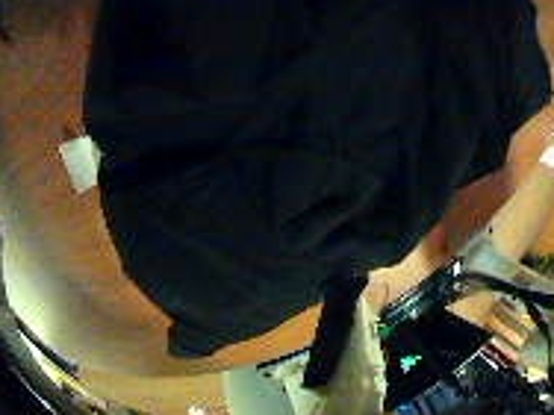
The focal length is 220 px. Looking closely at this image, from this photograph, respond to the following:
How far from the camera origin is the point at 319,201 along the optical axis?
14.0 centimetres

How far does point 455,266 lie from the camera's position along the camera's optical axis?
406mm

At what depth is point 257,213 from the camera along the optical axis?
0.451 feet

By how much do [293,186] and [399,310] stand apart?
44.7 cm

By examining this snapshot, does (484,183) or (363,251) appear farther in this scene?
(484,183)

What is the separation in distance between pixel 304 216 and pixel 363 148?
0.195 feet

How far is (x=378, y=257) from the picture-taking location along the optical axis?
0.527ft

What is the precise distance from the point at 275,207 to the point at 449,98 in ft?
0.508

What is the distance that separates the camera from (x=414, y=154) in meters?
0.142

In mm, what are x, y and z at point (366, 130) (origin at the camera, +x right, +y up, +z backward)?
(59, 49, -134)

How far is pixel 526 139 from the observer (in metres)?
0.222

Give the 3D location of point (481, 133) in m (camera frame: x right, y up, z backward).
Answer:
(0.178, 0.049, -0.136)

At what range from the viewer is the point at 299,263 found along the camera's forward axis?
0.513ft

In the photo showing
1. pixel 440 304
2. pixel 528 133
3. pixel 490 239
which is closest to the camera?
pixel 528 133

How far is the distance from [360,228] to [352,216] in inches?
0.46

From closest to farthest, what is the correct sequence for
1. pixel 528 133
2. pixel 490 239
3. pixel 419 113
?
1. pixel 419 113
2. pixel 528 133
3. pixel 490 239

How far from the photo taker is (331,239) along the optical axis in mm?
154

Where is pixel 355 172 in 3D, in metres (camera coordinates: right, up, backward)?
(0.050, 0.021, -0.140)

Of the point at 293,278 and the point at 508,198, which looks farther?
the point at 508,198

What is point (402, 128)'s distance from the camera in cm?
13.6

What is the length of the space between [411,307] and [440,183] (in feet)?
1.364

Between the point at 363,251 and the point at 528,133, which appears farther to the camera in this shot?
the point at 528,133

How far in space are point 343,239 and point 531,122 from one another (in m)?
0.418
